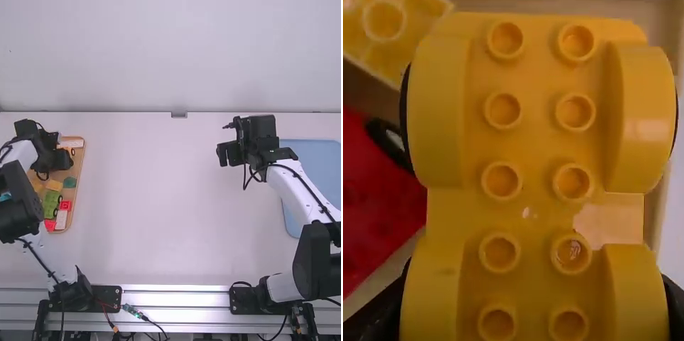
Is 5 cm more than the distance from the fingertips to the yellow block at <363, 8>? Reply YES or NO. NO
